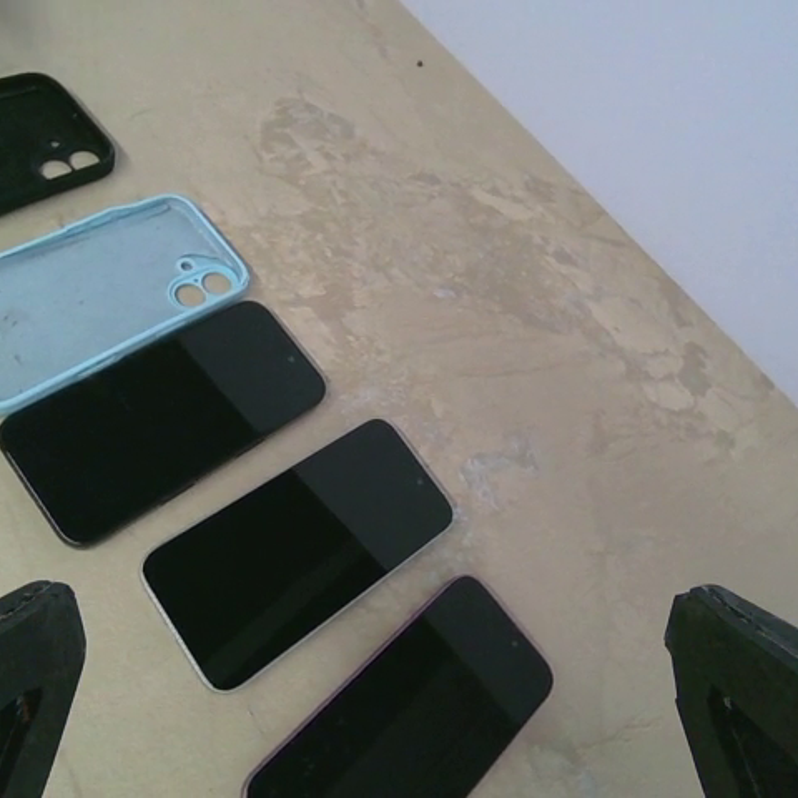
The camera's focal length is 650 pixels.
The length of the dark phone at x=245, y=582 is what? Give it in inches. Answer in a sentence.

A ruler laid along the dark phone at x=245, y=582 would read about 5.6 in.

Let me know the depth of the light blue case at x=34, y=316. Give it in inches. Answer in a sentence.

Relative to the camera, the light blue case at x=34, y=316 sits at a depth of 12.4 in.

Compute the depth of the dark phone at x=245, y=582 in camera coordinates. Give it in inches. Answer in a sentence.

Looking through the camera, the dark phone at x=245, y=582 is about 11.4 in away.

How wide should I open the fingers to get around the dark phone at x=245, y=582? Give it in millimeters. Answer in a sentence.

A grasp on the dark phone at x=245, y=582 requires a jaw opening of about 68 mm.

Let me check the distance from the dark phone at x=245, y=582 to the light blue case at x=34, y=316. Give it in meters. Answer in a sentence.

The estimated distance from the light blue case at x=34, y=316 to the dark phone at x=245, y=582 is 0.165 m.

